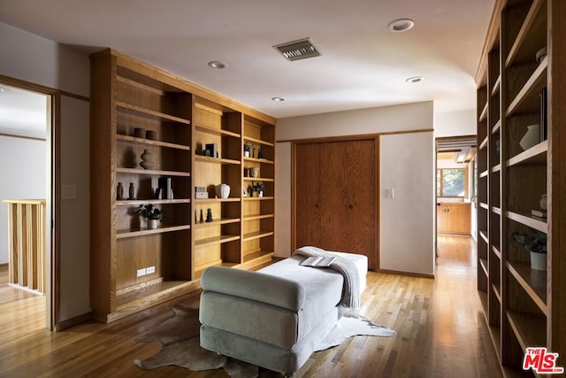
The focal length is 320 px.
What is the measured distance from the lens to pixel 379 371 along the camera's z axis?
2.07 meters

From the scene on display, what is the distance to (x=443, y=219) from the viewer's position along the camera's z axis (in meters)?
8.85

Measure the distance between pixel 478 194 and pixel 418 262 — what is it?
1.32m

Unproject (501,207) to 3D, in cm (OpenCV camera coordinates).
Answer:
(144, 12, 208)

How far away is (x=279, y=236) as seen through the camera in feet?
17.9

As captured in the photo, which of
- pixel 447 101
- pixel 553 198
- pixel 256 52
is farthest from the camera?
pixel 447 101

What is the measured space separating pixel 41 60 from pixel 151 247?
2076mm

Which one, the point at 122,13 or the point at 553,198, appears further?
the point at 122,13

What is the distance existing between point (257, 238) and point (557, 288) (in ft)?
14.8

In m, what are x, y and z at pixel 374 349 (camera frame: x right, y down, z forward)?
(0.69, 1.20, 2.37)

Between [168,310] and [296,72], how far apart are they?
108 inches

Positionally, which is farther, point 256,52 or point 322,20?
point 256,52

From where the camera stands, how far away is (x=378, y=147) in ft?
15.3

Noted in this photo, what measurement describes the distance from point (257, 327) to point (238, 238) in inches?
106

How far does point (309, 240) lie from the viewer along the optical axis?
17.2 feet

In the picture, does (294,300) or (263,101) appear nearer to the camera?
(294,300)

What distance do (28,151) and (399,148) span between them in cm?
634

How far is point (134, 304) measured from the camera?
3021mm

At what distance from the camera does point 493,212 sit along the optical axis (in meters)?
2.68

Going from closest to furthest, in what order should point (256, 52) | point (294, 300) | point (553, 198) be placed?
1. point (553, 198)
2. point (294, 300)
3. point (256, 52)

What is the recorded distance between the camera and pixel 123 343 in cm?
243

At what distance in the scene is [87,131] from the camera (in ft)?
9.46

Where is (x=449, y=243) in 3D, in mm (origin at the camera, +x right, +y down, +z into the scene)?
(3926, 1271, 7438)
